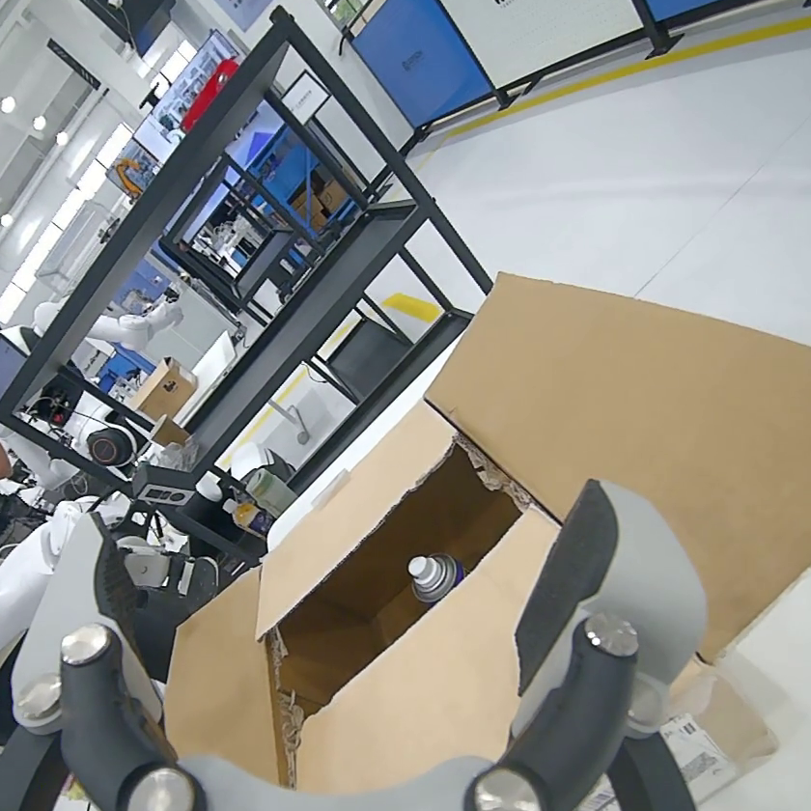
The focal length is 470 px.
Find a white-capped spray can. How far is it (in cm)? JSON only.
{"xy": [431, 574], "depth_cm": 33.7}
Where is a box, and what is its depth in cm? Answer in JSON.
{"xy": [681, 422], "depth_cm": 20.7}
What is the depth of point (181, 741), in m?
0.35
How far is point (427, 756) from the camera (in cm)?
22.6
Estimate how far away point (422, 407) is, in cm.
40.7
